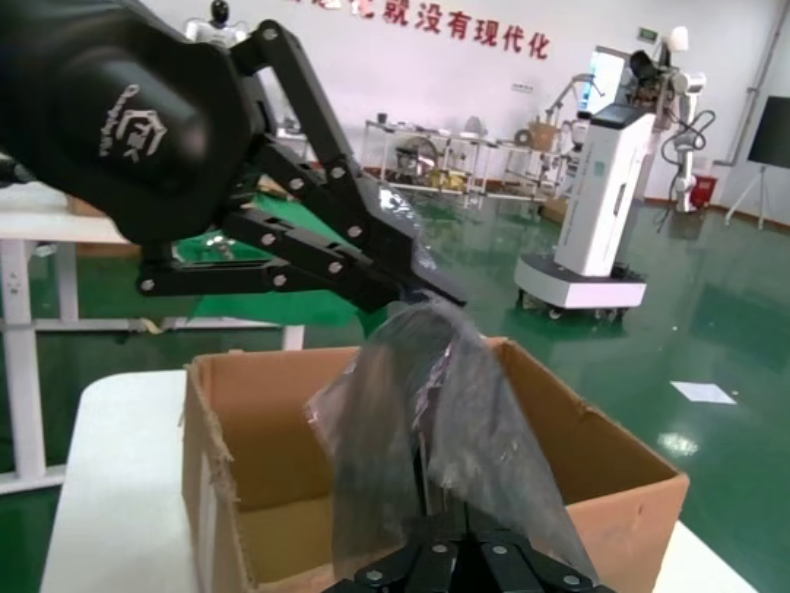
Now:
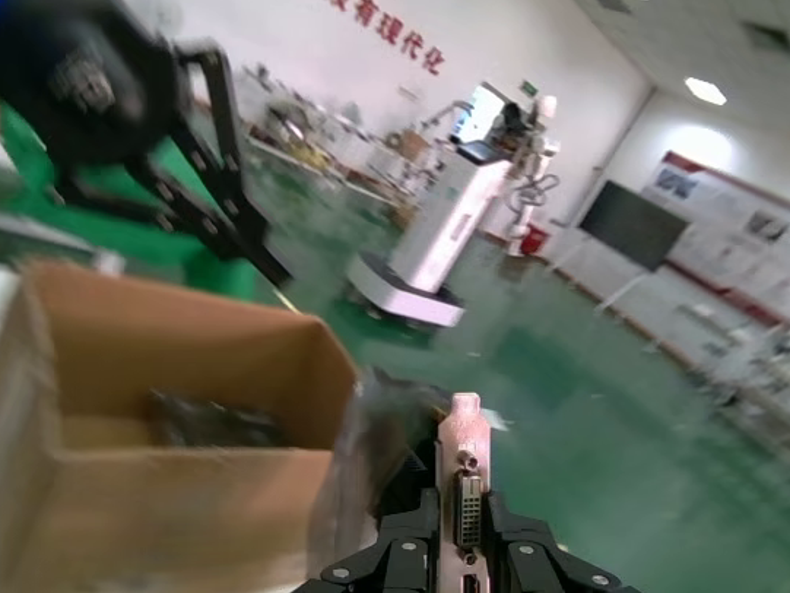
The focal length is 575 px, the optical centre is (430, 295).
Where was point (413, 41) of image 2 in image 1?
[513, 35]
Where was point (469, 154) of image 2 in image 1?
[606, 120]
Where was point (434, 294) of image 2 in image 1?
[610, 277]
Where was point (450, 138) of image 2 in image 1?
[579, 115]
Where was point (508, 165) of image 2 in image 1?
[653, 118]
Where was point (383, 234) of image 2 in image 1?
[539, 232]
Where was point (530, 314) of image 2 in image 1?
[722, 269]
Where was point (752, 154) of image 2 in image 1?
out of view
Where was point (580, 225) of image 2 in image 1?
[749, 158]
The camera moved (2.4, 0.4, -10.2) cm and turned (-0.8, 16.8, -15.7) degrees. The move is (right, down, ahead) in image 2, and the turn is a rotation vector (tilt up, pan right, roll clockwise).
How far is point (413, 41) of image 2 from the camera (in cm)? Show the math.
Match in image 1: (513, 35)
Lens distortion: small
Without the rotation = (513, 35) rotated by (0.8, -16.8, 15.7) degrees = (413, 39)
Disparity in y = 39 - 41 = -2 px, too small to triangulate
Depth ≈ 692.0 cm
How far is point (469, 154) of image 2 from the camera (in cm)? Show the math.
Match in image 1: (606, 120)
Lens distortion: small
Without the rotation = (606, 120) rotated by (0.8, -16.8, 15.7) degrees = (474, 150)
Disparity in x = 474 - 469 = 5 px, too small to triangulate
Depth ≈ 330.1 cm
